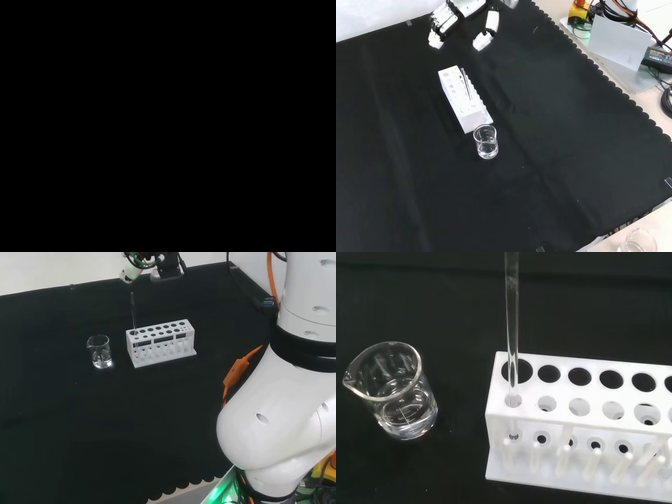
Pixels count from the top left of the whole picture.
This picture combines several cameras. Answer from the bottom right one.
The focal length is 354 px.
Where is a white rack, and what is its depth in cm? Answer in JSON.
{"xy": [585, 423], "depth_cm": 30.2}
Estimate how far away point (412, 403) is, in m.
0.345
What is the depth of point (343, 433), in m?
0.402
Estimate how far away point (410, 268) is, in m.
0.562
